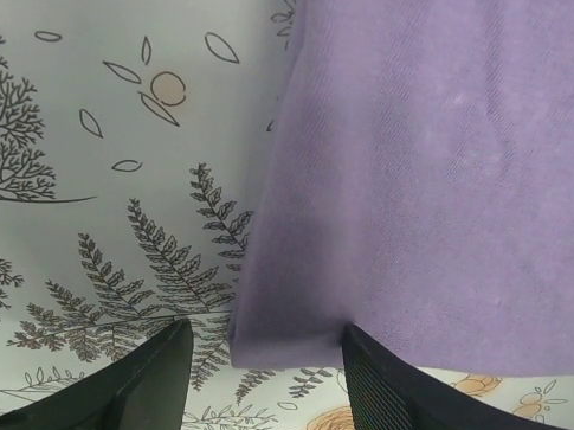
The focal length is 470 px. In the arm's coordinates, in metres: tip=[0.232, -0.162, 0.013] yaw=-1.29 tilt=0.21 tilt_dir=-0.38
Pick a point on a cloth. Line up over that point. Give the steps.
Cloth: at (457, 207)
Going straight down, the gripper lands at: (263, 334)
Gap right in the picture ≈ 0.050 m
Gap up in the picture ≈ 0.047 m
Picture right, in the arm's axes = (cos(yaw), sin(yaw)) = (cos(-1.29), sin(-1.29)) = (0.277, -0.961)
Picture up, in the arm's axes = (-sin(yaw), cos(yaw)) = (0.961, 0.277)
Move = gap right * picture right + gap up * picture up = 0.050 * (0.277, -0.961) + 0.047 * (0.961, 0.277) = (0.059, -0.035) m
Target = tip + move = (0.232, -0.162) + (0.059, -0.035) = (0.291, -0.197) m
Length of the move = sqrt(0.059^2 + (-0.035)^2) = 0.069 m
Lined up already (within 0.02 m)? 0.069 >= 0.02, so no
